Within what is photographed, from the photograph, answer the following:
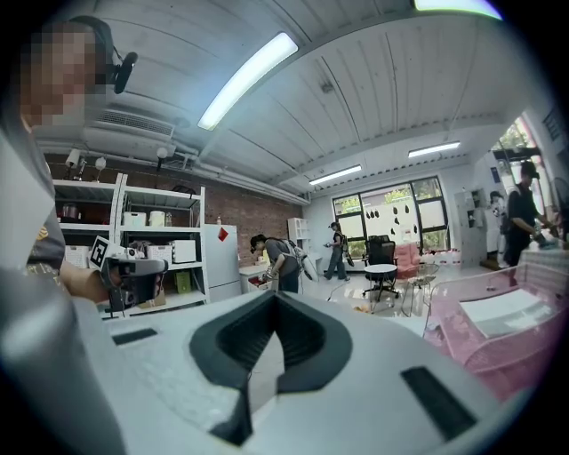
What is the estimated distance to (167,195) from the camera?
129.6 cm

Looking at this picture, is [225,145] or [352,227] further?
[352,227]

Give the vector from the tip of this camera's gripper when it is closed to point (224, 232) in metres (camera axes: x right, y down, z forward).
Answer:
(-0.758, 0.011, 1.769)

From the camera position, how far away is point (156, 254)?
1136 mm

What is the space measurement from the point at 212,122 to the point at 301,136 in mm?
1452

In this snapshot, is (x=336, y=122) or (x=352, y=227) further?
(x=352, y=227)

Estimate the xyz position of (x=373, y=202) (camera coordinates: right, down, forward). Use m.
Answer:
(3.084, -0.828, 3.741)

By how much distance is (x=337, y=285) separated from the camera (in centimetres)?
299.9

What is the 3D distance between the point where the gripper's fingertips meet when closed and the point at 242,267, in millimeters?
2829

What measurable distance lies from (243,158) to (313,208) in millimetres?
3116

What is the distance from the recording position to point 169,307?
1.109 m

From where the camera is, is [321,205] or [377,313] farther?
[321,205]

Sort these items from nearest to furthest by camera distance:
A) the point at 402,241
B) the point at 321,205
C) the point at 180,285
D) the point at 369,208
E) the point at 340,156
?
the point at 180,285 → the point at 340,156 → the point at 402,241 → the point at 369,208 → the point at 321,205

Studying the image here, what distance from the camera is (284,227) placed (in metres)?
4.058

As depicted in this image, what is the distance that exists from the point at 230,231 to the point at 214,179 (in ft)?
3.644

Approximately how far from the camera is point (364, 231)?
154.06 inches

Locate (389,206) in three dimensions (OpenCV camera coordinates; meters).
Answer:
(3.470, -0.661, 3.433)

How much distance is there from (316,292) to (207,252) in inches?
94.82

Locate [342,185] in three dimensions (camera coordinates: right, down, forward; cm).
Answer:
(212.5, -139.4, 403.2)

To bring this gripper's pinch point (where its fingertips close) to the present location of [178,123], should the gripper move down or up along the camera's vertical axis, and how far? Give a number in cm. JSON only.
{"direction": "up", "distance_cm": 116.2}

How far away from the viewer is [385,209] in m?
3.518

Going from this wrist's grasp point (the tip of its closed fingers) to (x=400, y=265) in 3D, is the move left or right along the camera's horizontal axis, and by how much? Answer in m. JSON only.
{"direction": "right", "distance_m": 2.716}

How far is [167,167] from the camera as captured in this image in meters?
1.672

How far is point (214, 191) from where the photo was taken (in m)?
2.482

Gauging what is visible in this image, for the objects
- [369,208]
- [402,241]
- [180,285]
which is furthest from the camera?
[369,208]

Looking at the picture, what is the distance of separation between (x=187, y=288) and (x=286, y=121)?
8.918 feet

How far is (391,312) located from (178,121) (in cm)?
364.3
